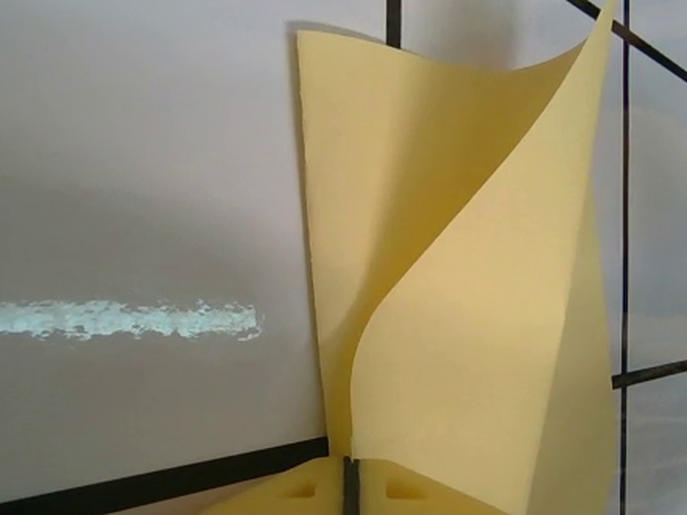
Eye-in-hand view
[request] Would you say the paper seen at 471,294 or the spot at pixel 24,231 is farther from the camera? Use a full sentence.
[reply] Of the paper seen at 471,294 and the spot at pixel 24,231, the more distant from the viewpoint is the paper seen at 471,294.
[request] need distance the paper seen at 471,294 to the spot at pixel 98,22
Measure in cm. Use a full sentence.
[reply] The paper seen at 471,294 and the spot at pixel 98,22 are 7.7 cm apart.
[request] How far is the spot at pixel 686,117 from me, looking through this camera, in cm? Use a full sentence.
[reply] From the lens, the spot at pixel 686,117 is about 21.3 cm away.
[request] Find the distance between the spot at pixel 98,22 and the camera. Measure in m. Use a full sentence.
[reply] From where the picture was taken, the spot at pixel 98,22 is about 0.073 m away.
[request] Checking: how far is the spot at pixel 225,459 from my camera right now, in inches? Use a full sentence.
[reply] The distance between the lens and the spot at pixel 225,459 is 3.3 in.
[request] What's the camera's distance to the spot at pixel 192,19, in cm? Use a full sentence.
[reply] Seen from the camera, the spot at pixel 192,19 lies at a depth of 8.2 cm.
